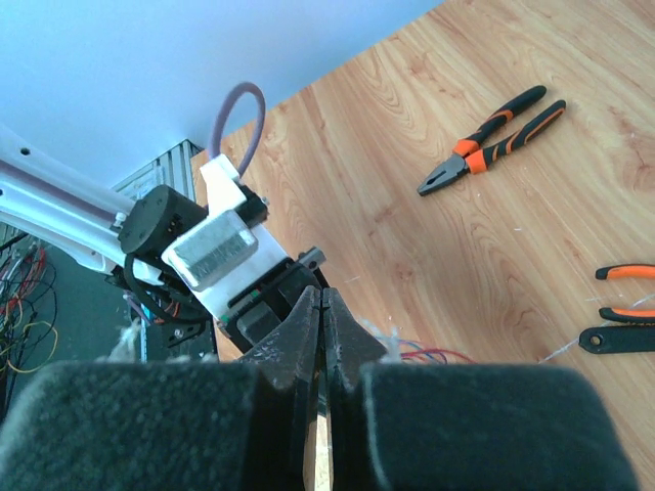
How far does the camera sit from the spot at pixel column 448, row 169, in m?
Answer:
0.498 m
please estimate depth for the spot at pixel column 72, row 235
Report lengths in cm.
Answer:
31.4 cm
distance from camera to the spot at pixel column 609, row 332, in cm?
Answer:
36.3 cm
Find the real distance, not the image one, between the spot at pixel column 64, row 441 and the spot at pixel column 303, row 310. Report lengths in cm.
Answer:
8.6 cm
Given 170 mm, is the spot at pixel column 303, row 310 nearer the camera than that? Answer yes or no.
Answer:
yes
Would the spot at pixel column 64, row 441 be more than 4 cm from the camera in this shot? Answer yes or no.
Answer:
no
